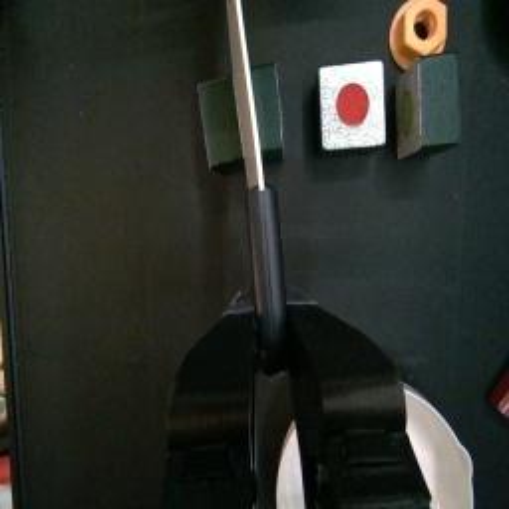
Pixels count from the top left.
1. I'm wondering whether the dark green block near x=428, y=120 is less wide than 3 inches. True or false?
true
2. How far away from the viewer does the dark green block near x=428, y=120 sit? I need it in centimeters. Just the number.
16
